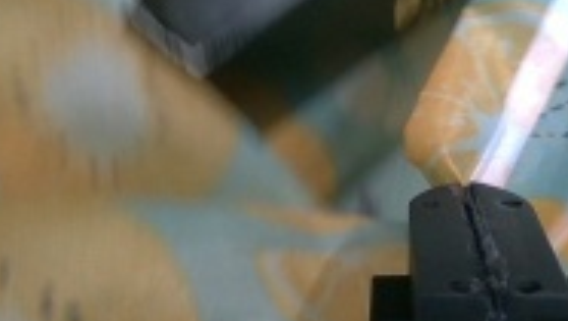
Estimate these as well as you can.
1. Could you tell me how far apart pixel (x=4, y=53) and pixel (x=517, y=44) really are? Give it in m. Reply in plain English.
The estimated distance from pixel (x=517, y=44) to pixel (x=4, y=53) is 0.120 m.
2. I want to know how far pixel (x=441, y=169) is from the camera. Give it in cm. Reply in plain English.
Pixel (x=441, y=169) lies at roughly 12.6 cm from the camera.
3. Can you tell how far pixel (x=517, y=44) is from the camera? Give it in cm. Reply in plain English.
Pixel (x=517, y=44) appears at a camera distance of 12.7 cm.
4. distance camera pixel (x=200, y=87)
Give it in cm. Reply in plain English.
Looking through the camera, pixel (x=200, y=87) is about 16.9 cm away.
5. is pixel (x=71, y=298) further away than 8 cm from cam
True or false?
True.
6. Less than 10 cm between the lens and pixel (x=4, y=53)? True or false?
False.
